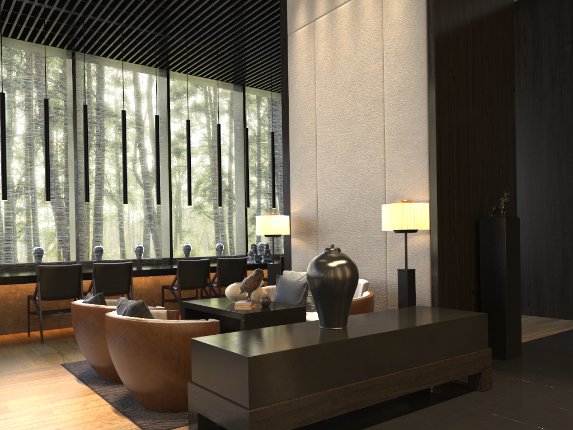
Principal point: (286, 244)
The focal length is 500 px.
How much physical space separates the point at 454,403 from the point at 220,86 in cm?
759

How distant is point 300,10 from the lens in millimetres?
5477

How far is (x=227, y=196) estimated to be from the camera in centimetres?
2392

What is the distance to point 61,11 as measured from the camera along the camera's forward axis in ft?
20.1

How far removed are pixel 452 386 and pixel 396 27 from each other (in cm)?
306

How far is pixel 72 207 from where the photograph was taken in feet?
24.7

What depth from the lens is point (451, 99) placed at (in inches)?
165

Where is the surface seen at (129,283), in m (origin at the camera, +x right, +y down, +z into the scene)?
(-1.89, 0.46, 5.95)

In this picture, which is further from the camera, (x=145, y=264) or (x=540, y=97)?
(x=145, y=264)

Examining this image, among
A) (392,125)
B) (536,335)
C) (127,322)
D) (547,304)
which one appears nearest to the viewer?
(127,322)

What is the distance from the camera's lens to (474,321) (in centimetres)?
329

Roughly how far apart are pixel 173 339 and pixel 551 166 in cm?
547

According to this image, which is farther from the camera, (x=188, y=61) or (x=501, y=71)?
(x=188, y=61)

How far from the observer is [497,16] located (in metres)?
4.63

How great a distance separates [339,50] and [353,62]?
10.4 inches

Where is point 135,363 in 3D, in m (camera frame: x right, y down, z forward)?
(-0.89, 0.70, 2.93)

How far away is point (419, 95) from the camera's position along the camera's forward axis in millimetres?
4214

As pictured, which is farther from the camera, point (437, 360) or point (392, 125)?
point (392, 125)

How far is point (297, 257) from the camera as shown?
5.60 metres

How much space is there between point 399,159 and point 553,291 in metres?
3.32

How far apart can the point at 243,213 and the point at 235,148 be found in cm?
121

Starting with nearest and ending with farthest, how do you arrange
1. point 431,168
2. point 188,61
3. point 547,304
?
point 431,168, point 547,304, point 188,61

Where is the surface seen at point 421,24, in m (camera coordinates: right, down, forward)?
(1.14, -1.85, 4.18)
